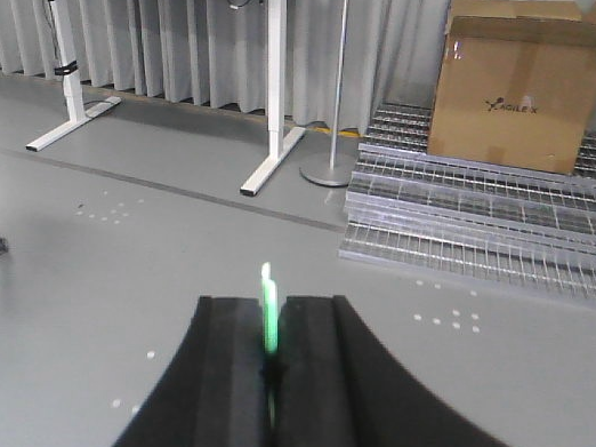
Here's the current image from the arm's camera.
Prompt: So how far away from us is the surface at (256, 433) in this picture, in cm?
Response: 8.1cm.

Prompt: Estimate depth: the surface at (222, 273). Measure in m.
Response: 1.795m.

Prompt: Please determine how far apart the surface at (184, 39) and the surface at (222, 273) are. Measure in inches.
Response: 57.5in.

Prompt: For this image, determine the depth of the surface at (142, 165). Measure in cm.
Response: 237.7cm.

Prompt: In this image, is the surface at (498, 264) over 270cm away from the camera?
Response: No.

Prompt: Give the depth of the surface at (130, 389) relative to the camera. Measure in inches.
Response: 55.2in.

